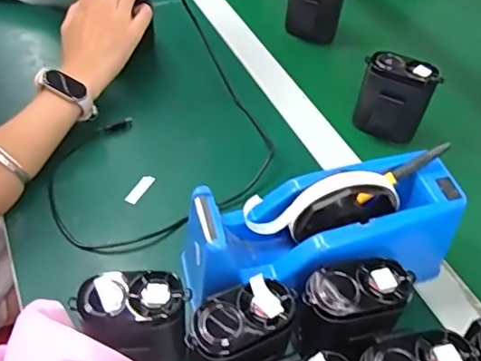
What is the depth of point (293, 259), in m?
0.353
